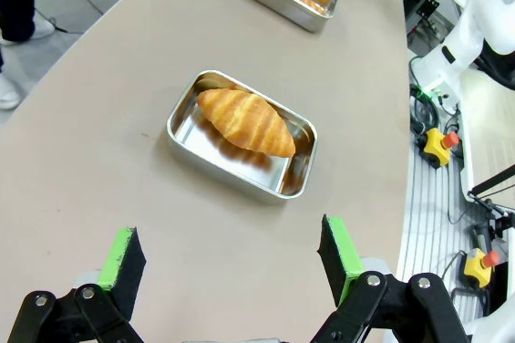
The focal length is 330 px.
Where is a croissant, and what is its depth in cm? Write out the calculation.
Position in the image: (240, 115)
Edges: (201, 108), (289, 132)
Span in the image = √((289 - 201)² + (132 - 108)²) = 91 px
Real span ≈ 12.1 cm
Distance from the camera = focal length · real span / span in the image = 330 · 12.1 / 91 = 43.9 cm
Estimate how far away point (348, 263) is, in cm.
10.3
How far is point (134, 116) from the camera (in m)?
0.430
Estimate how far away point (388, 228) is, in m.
0.471
